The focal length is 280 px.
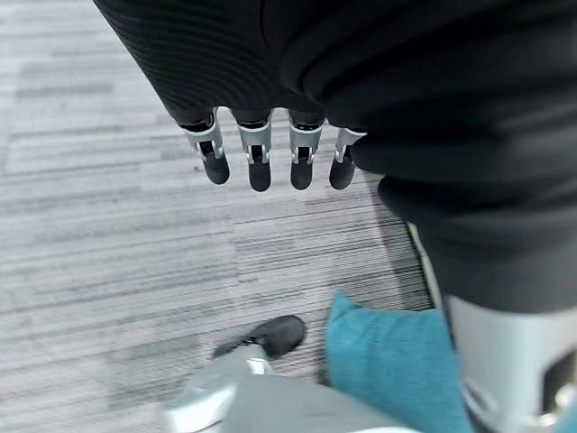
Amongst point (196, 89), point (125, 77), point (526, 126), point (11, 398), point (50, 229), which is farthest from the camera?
point (125, 77)

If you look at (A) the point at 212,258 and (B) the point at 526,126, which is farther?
(A) the point at 212,258

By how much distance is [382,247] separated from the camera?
59.8 centimetres

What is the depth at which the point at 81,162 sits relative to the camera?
0.620m

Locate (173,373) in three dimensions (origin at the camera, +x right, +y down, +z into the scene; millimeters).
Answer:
(-216, 250, 506)

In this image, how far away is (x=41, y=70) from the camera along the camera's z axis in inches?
27.24

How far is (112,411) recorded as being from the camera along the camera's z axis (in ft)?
1.585

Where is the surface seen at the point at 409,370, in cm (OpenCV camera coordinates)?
(14.0, 16.7, 34.5)

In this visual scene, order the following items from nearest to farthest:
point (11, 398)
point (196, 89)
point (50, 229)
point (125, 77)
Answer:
point (196, 89) → point (11, 398) → point (50, 229) → point (125, 77)

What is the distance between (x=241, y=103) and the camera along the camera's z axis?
98mm

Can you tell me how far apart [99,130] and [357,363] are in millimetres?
725

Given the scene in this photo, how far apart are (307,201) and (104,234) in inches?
16.67

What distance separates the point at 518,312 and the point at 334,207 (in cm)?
57.1

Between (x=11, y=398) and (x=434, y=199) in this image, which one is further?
(x=11, y=398)

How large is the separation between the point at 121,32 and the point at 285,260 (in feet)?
1.696

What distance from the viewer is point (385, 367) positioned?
0.373 meters

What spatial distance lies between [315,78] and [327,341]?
1.580 feet

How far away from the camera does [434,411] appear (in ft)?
1.001

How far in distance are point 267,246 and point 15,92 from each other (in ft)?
2.358

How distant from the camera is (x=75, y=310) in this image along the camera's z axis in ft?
1.726

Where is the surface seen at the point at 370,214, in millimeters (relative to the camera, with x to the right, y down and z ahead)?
(166, -41, 621)

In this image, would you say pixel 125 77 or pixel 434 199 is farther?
pixel 125 77

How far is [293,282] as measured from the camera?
565 mm
